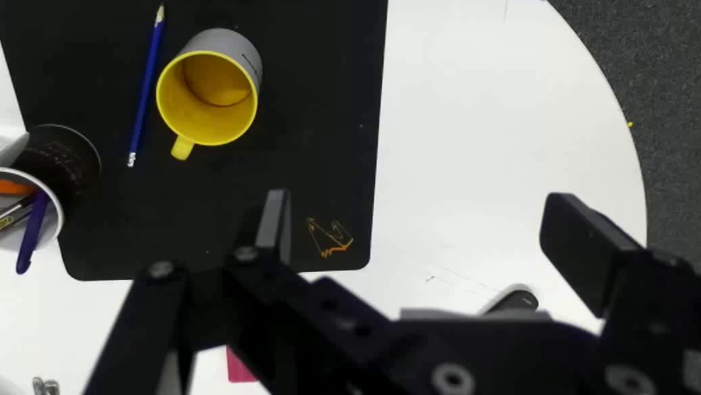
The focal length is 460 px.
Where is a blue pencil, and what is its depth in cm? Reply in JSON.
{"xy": [160, 14], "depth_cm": 44.0}
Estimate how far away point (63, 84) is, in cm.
46.6
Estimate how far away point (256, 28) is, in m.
0.455
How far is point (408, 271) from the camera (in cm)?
60.3
